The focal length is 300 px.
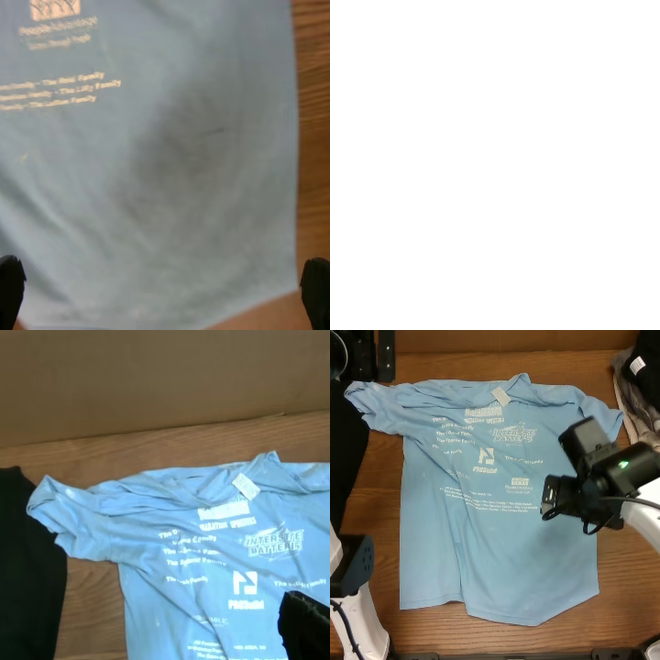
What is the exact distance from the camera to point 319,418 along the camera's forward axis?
2.036 ft

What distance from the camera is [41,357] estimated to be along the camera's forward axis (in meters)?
0.381

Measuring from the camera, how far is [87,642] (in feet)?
1.457

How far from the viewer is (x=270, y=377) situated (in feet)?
1.685

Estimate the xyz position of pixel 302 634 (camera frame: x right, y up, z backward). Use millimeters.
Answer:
(38, -39, -85)

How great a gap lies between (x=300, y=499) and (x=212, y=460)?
0.169 m

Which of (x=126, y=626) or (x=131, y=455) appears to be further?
(x=131, y=455)

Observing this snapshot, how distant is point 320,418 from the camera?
0.621m

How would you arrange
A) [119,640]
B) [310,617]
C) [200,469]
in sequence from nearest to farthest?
[310,617] < [119,640] < [200,469]

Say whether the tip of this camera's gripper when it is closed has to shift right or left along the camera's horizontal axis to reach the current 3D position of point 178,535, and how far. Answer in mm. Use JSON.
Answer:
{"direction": "right", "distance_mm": 31}

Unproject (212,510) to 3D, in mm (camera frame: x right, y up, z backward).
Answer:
(83, -27, -535)

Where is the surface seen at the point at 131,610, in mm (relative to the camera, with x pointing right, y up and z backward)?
(-53, -183, -465)

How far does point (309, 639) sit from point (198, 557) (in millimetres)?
424

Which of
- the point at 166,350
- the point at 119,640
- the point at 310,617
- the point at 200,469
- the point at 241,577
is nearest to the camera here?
the point at 310,617

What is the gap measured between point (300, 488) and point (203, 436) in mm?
198

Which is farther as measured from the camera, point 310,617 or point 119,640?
point 119,640

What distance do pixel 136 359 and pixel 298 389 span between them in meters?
0.311

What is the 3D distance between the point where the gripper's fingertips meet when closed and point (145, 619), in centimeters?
40.2

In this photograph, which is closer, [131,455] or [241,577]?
[241,577]

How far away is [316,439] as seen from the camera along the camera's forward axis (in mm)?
603

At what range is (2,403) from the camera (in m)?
0.442

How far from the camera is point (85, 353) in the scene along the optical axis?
0.391 m

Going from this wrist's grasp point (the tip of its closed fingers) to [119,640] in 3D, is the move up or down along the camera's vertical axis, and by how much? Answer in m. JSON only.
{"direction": "down", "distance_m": 0.190}

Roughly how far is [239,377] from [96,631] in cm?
46.4

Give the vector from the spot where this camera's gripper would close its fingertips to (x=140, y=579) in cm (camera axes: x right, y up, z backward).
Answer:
(-3.1, -10.4, -38.9)

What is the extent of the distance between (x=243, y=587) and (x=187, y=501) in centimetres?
17.0

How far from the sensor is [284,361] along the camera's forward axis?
1.582 ft
